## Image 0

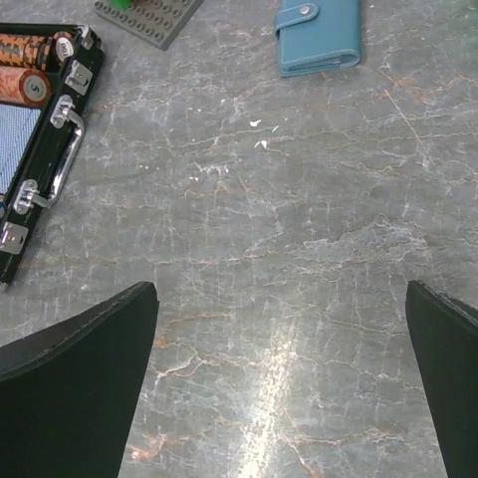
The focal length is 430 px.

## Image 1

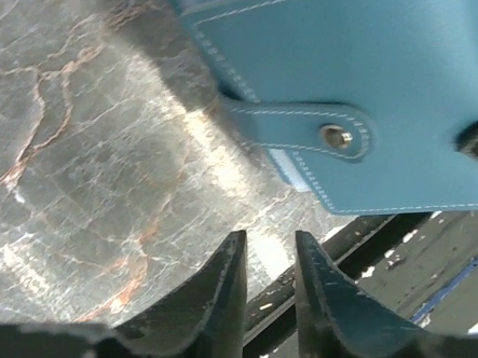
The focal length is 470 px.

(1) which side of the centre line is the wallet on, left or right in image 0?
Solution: Right.
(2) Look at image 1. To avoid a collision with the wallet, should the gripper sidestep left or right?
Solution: Left.
